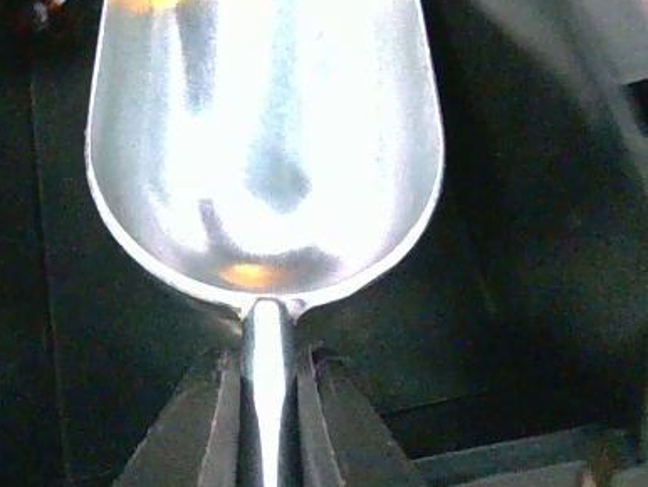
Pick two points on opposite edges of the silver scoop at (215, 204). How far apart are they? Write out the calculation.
True size ~ 5.3 cm
Endpoints: (98, 204), (433, 204)
Size in pixels = 433 - 98 = 335 px
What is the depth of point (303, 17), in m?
0.13
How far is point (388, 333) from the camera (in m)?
0.14
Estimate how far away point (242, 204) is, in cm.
11.0
